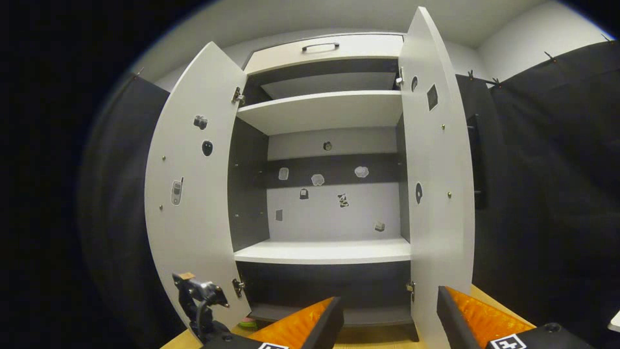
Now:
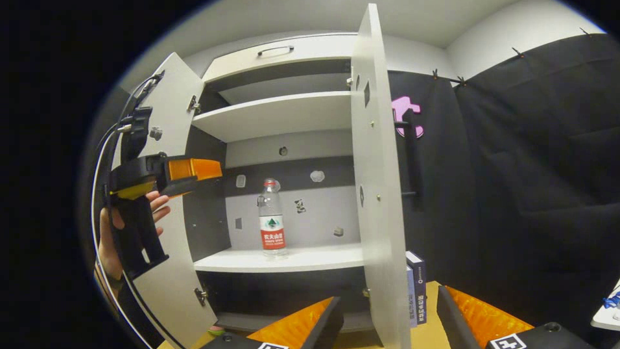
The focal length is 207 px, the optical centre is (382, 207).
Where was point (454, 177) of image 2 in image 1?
[490, 178]
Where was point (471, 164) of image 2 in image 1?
[506, 165]
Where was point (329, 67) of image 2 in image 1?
[375, 66]
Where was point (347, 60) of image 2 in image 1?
[394, 60]
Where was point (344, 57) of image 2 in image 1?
[391, 57]
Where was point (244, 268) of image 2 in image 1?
[285, 259]
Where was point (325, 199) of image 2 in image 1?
[368, 194]
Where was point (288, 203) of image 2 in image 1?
[332, 197]
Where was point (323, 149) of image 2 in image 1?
[368, 145]
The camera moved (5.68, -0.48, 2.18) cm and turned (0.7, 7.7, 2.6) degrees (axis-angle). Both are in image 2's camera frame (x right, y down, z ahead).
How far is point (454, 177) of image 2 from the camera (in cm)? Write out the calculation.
In image 1: (490, 178)
Lens distortion: too large to triangulate
Estimated depth ≈ 115.9 cm
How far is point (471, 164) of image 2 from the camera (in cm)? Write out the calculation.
In image 1: (506, 165)
Lens distortion: too large to triangulate
Estimated depth ≈ 119.7 cm
